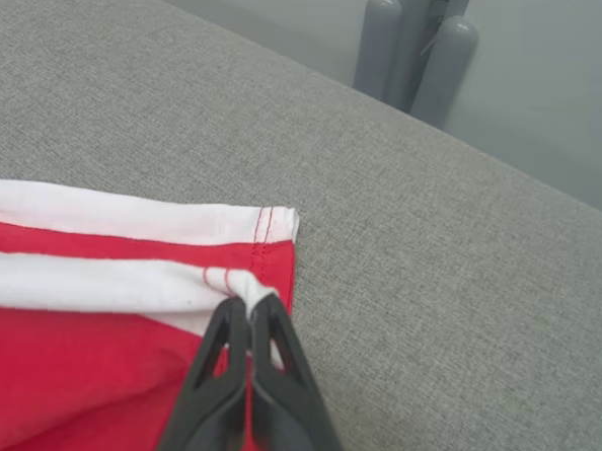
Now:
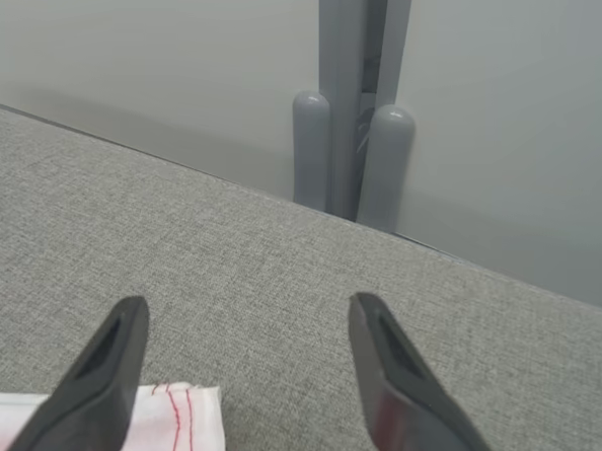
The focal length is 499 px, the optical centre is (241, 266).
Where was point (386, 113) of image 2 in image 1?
[454, 23]
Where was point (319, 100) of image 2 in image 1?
[393, 3]
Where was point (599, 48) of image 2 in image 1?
out of view
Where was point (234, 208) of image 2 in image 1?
[320, 90]
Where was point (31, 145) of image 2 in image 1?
[150, 16]
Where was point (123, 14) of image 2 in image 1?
out of view
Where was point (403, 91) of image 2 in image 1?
[473, 6]
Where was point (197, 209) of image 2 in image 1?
[290, 87]
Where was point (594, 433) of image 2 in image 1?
[562, 280]
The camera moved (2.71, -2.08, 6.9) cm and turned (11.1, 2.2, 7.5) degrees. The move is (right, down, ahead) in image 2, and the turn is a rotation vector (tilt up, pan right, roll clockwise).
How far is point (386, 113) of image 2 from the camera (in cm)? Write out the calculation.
Match in image 1: (454, 23)
Lens distortion: small
Corrected for the turn = (454, 23) rotated by (-11.1, -2.2, -7.5) degrees = (393, 114)
Parallax in x = 393 − 386 = 7 px, too small to triangulate
Depth ≈ 44.9 cm
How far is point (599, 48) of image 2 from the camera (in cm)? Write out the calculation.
Match in image 1: out of view, so can't triangulate
Depth ≈ 32.3 cm
